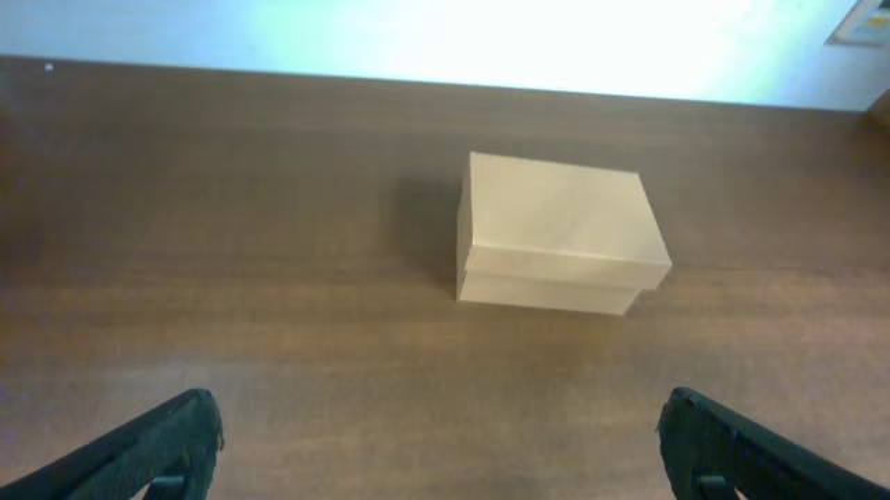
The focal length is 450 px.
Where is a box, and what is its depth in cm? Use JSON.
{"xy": [561, 243], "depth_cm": 42.8}
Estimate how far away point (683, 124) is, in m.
0.805
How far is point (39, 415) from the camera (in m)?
0.366
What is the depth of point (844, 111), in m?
0.926
